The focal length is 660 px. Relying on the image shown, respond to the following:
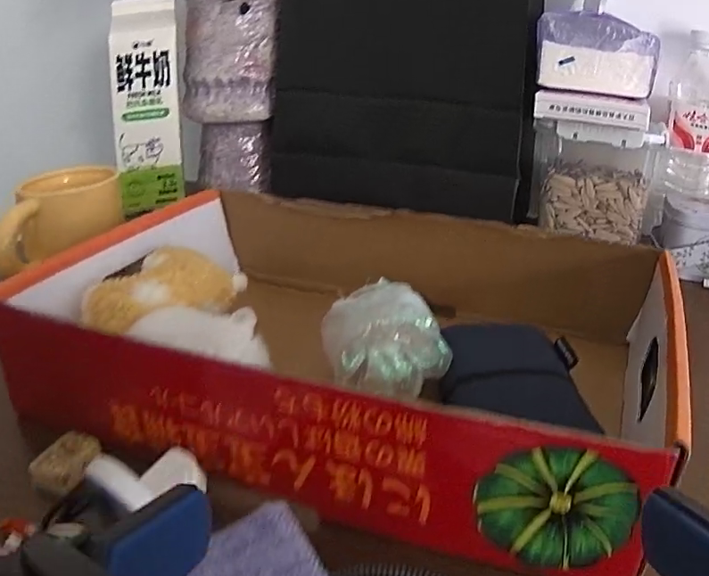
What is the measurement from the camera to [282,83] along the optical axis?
0.656m

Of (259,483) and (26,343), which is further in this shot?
(26,343)

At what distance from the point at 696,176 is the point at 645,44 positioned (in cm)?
15.6

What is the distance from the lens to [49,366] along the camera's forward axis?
0.297m

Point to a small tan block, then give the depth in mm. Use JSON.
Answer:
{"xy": [63, 457], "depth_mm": 283}

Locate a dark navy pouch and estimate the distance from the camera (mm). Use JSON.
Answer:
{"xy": [510, 374], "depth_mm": 311}

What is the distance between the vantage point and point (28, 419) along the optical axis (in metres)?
0.329

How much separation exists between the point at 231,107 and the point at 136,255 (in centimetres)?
30.9

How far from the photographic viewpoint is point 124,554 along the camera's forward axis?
3.84 inches

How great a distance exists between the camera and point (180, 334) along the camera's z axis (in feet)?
1.057

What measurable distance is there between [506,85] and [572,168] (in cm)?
9.6

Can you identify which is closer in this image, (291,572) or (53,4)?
(291,572)

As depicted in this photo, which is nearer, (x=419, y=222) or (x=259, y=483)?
(x=259, y=483)

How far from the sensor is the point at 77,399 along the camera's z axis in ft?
0.978

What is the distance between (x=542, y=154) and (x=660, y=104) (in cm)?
15.1

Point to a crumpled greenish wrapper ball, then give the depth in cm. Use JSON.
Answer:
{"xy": [387, 337], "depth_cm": 31.5}

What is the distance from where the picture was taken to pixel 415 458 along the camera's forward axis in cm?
22.9

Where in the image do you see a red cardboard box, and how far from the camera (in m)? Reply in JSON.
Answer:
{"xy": [336, 432], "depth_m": 0.238}

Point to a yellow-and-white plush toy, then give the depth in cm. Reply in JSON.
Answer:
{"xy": [168, 299], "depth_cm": 34.7}

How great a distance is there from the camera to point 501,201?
0.599 metres

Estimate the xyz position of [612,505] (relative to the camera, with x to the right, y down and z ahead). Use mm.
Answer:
(87, 74, 205)

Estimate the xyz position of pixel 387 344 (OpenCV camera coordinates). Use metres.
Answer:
(0.016, 0.027, 0.315)
